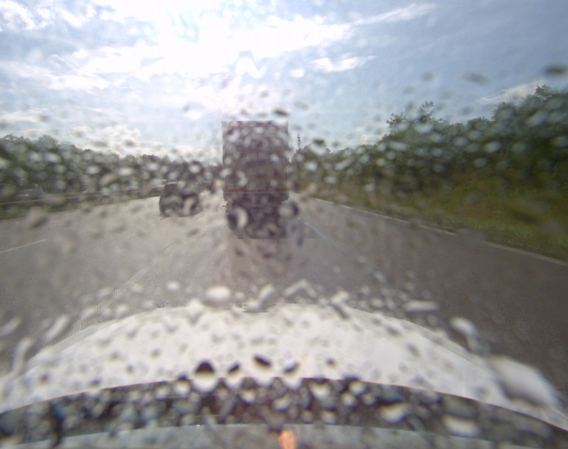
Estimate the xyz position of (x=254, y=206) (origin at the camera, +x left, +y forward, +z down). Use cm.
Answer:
(125, 1274, -71)

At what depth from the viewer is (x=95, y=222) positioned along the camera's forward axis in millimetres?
11716

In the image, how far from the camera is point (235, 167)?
12.2 meters

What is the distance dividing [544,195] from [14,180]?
67804mm

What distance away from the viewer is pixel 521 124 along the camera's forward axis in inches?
663

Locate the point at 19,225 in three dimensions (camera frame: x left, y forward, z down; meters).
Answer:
(9.91, 11.21, 0.07)

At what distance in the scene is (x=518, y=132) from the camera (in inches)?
670

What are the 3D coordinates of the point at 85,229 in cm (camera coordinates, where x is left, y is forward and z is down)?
(656, 1014, 17)

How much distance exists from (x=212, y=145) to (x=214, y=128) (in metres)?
0.62

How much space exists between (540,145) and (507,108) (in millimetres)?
4830

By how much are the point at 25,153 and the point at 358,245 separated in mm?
76879

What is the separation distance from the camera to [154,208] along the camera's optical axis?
14.6 meters

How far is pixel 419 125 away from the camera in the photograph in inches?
1198

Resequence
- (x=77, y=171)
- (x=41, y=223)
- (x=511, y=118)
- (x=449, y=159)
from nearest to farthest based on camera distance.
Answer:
(x=41, y=223) < (x=511, y=118) < (x=449, y=159) < (x=77, y=171)

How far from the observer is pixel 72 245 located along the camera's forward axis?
7334 millimetres

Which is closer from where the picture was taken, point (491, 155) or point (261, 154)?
point (261, 154)

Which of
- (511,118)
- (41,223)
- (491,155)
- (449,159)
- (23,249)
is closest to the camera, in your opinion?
(23,249)

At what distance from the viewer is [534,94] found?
19.4 meters

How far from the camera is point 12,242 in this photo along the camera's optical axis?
784cm

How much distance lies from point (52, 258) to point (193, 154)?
641cm

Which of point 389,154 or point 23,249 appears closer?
point 23,249

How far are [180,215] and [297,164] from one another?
6.10m
